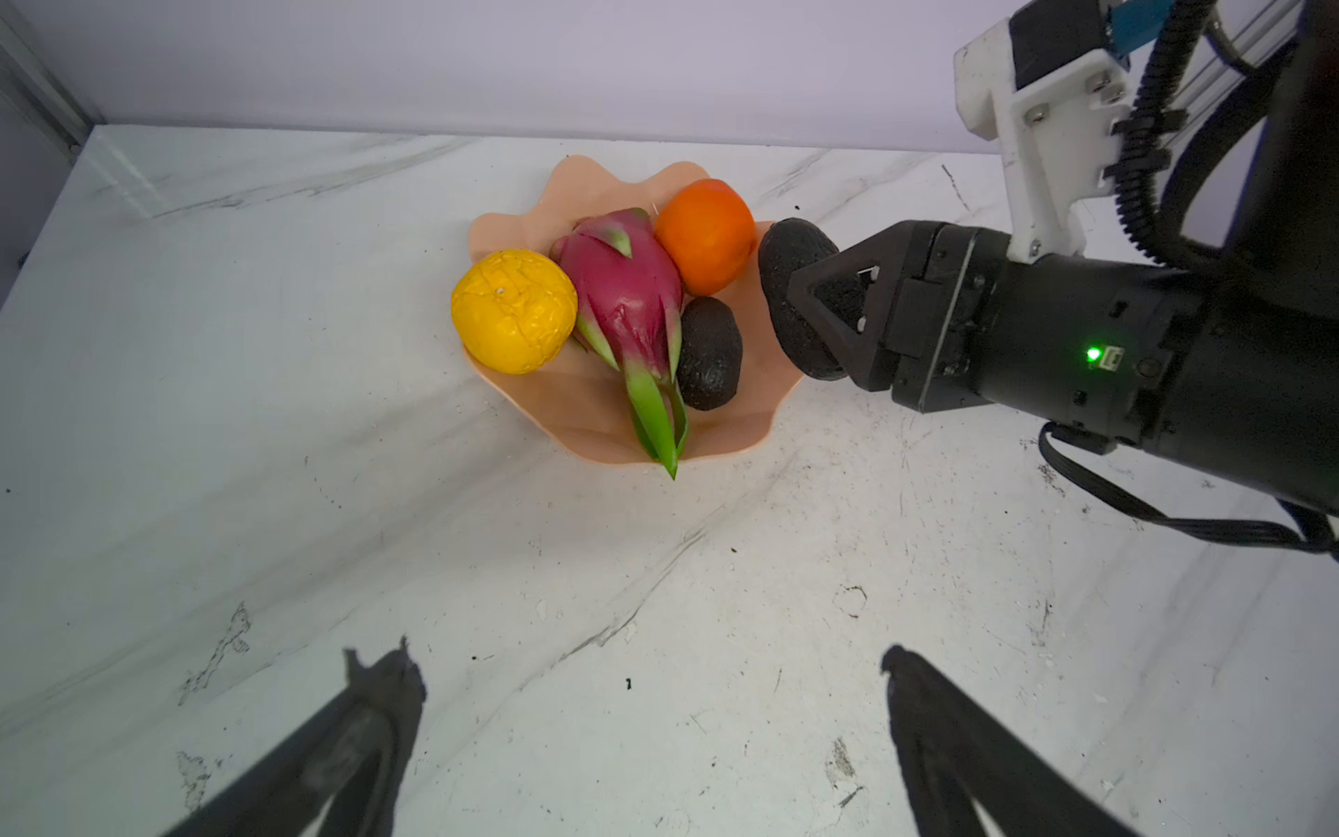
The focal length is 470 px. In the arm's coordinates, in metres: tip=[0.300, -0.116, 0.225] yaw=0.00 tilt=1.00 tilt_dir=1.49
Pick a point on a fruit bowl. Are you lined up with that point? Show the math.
Fruit bowl: at (569, 396)
Going straight down, the gripper lands at: (604, 701)
Offset right in the image ≈ -0.035 m
Offset up in the image ≈ 0.172 m
Image right, in the arm's axes = (cos(yaw), sin(yaw)) = (cos(0.00), sin(0.00)) = (1.000, 0.000)
Image up, in the arm's axes = (-sin(yaw), cos(yaw)) = (0.000, 1.000)
Move = offset right * image right + offset up * image up = -0.035 * (1.000, 0.000) + 0.172 * (0.000, 1.000) = (-0.035, 0.172) m
New position = tip + move = (0.300, -0.116) + (-0.035, 0.172) = (0.265, 0.056) m
Distance to move = sqrt((-0.035)^2 + 0.172^2) = 0.176 m
Lined up (within 0.02 m)? 0.176 >= 0.02, so no
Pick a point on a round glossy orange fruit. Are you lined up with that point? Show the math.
Round glossy orange fruit: at (704, 224)
Going straight down, the gripper lands at: (604, 701)
Offset right in the image ≈ 0.050 m
Offset up in the image ≈ 0.267 m
Image right, in the arm's axes = (cos(yaw), sin(yaw)) = (cos(0.00), sin(0.00)) = (1.000, 0.000)
Image up, in the arm's axes = (-sin(yaw), cos(yaw)) = (0.000, 1.000)
Move = offset right * image right + offset up * image up = 0.050 * (1.000, 0.000) + 0.267 * (0.000, 1.000) = (0.050, 0.267) m
New position = tip + move = (0.300, -0.116) + (0.050, 0.267) = (0.350, 0.151) m
Distance to move = sqrt(0.050^2 + 0.267^2) = 0.272 m
Lined up (within 0.02 m)? 0.272 >= 0.02, so no
